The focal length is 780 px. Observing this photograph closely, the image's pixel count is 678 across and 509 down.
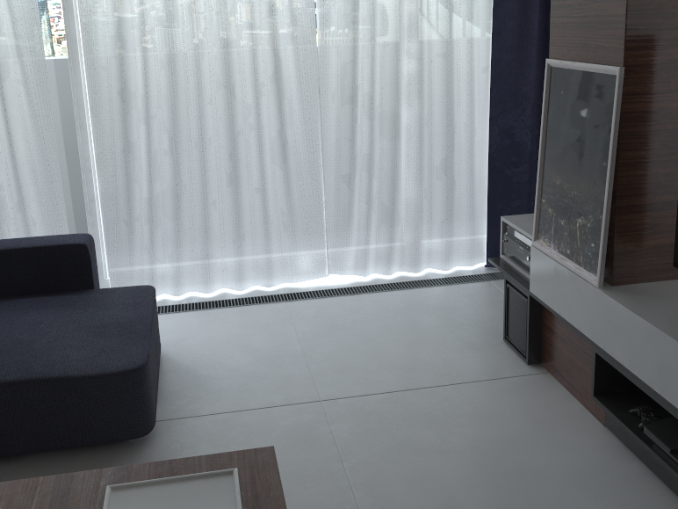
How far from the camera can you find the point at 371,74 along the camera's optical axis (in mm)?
3855

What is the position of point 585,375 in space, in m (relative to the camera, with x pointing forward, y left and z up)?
(2.78, -0.87, -0.43)

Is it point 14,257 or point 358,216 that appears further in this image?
point 358,216

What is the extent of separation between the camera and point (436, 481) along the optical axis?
2.42m

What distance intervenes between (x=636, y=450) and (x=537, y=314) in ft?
2.34

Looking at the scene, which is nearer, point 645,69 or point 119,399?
point 645,69

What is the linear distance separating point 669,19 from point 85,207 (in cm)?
284

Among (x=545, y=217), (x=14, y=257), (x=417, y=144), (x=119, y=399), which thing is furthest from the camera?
(x=417, y=144)

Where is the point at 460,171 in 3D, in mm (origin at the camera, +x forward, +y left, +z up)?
(4141, -652, 443)

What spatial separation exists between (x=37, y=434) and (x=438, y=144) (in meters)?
2.42

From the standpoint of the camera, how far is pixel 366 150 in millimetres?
3982

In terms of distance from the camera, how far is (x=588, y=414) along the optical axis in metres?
2.76

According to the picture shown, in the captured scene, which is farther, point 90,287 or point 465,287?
point 465,287

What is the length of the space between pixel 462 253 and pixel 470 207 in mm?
263

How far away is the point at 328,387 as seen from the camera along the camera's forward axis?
302cm

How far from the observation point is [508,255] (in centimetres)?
337

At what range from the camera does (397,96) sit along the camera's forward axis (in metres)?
3.89

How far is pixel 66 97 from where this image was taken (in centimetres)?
377

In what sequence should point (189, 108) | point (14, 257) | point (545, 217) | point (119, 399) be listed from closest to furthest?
point (119, 399) < point (545, 217) < point (14, 257) < point (189, 108)

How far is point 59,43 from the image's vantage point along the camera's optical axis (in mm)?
3690

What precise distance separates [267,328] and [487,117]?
160 cm

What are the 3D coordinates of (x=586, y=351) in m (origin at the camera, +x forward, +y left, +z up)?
(2.75, -0.87, -0.34)

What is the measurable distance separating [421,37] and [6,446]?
2.61m
